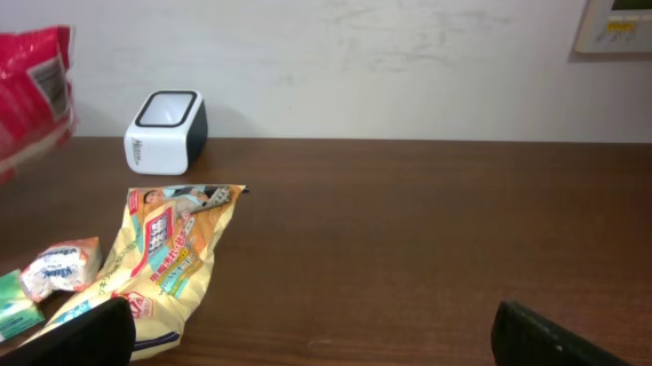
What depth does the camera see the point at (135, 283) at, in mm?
Around 295 mm

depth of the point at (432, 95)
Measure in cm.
Around 59.3 cm

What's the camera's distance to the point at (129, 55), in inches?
Around 22.8 in

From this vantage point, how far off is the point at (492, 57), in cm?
Around 56.0 cm

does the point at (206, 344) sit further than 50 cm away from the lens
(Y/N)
N

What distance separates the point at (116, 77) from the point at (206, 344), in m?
Around 0.505 m

